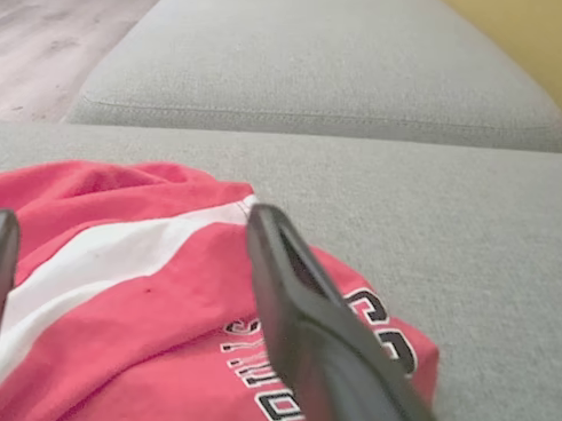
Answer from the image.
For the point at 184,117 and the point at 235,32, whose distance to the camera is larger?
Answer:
the point at 235,32
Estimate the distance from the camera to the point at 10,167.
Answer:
~0.359 metres
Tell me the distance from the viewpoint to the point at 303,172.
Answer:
~0.392 metres
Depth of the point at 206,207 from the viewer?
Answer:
~0.249 metres
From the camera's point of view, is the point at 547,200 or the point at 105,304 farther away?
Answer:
the point at 547,200
